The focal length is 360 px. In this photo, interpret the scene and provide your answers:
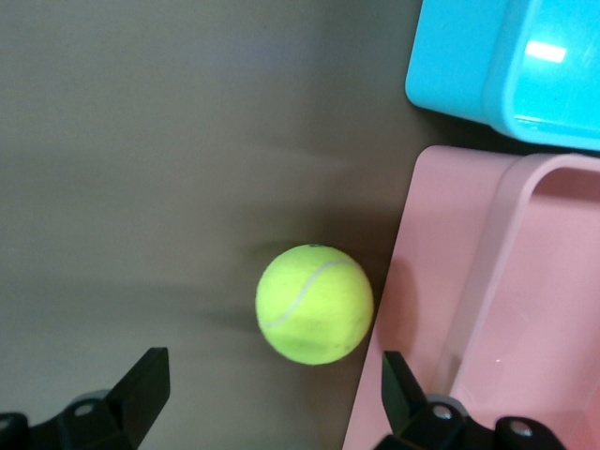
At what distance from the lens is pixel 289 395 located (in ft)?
0.861

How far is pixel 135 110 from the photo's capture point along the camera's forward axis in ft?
0.610

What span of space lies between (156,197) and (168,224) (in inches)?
0.67

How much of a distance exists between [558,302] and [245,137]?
261 millimetres

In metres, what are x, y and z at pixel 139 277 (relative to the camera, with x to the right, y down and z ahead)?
(-0.098, 0.031, 0.216)

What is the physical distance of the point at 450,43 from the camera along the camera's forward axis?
0.148 m

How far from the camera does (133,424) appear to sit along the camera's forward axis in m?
0.118

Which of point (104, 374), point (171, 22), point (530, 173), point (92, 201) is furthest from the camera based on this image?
point (104, 374)

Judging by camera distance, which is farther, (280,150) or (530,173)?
(280,150)

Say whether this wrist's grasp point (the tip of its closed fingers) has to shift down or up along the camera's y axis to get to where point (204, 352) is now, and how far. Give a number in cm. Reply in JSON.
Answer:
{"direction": "down", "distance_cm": 2.4}

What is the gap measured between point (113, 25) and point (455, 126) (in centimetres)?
18.8

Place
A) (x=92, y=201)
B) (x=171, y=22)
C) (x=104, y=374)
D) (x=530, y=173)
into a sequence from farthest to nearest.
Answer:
(x=104, y=374) → (x=92, y=201) → (x=171, y=22) → (x=530, y=173)

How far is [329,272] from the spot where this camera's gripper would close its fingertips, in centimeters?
4.5

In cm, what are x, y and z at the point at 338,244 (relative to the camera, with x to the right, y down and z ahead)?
(2.3, 1.1, 22.8)

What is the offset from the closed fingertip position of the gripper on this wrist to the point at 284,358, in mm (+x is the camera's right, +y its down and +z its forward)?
(-2, 32, 87)

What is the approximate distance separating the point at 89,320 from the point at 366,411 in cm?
18.9

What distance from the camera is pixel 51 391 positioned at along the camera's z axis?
23.3cm

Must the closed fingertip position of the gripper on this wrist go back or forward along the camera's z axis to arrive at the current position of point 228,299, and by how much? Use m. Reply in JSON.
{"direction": "forward", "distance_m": 0.066}

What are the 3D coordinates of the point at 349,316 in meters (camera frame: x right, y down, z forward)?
(0.022, 0.042, 0.170)

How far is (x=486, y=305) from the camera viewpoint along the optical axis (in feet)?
0.452

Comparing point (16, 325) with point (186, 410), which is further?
point (186, 410)

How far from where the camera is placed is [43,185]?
191mm

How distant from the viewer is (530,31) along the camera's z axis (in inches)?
4.21

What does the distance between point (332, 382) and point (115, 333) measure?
0.497ft

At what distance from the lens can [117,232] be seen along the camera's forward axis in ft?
0.674

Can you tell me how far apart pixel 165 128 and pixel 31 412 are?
8.15 inches

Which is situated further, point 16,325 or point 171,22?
point 16,325
